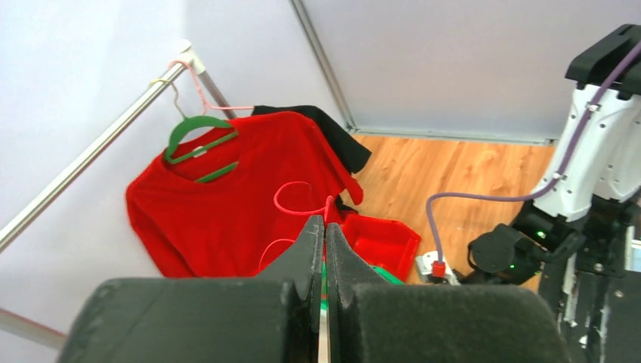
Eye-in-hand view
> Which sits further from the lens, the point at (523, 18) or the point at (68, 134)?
The point at (523, 18)
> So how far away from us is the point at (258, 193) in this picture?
Around 73.6 centimeters
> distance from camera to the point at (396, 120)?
Around 112.9 centimeters
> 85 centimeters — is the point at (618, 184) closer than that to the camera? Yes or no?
Yes
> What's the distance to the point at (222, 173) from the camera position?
Around 68.1 centimeters
